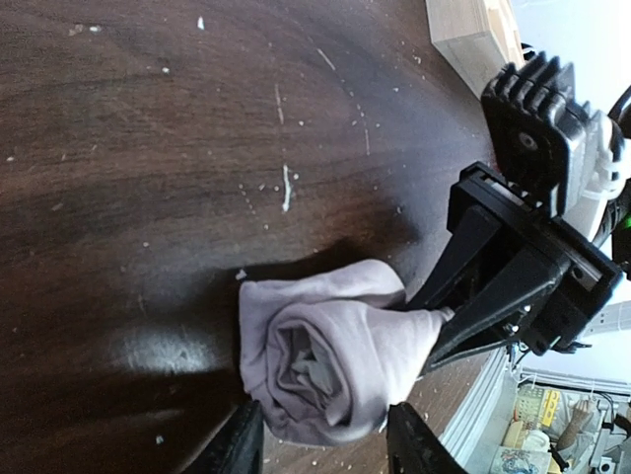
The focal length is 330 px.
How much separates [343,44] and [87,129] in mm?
120

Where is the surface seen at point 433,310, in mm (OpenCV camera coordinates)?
(45, 26, 131)

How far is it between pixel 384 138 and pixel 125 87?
12.6 centimetres

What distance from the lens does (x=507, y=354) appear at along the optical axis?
496 millimetres

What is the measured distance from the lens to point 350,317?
0.100 m

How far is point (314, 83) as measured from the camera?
0.123m

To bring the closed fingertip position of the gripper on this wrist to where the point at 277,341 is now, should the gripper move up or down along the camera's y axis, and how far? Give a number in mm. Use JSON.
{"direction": "up", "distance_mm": 23}

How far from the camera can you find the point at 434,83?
220mm

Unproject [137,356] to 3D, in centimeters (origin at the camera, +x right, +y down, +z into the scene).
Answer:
(-5.0, 2.9, 7.5)

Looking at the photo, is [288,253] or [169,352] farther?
[288,253]

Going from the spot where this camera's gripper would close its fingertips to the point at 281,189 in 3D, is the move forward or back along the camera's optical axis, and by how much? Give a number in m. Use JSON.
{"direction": "forward", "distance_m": 0.019}

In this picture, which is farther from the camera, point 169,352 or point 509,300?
point 509,300

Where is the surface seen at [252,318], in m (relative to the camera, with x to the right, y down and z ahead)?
(-0.022, 0.022, 0.099)

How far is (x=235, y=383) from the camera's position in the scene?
99mm

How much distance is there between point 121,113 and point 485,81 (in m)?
0.317

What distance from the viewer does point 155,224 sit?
0.261 feet

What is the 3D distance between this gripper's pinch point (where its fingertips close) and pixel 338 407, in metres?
0.009

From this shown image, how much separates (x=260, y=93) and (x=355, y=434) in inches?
4.47

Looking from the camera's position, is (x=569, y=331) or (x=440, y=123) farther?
(x=440, y=123)

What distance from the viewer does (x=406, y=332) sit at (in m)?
0.109

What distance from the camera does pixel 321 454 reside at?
0.135m

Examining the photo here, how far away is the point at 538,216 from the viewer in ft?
0.427

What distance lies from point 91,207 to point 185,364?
5.1 centimetres

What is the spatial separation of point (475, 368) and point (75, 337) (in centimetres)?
37.8

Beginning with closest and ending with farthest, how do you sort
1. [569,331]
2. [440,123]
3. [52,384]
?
1. [52,384]
2. [569,331]
3. [440,123]

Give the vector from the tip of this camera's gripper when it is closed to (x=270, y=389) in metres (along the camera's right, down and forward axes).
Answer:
(-0.018, -0.008, 0.002)

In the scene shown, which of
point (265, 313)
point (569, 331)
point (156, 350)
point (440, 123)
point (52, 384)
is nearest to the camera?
point (52, 384)
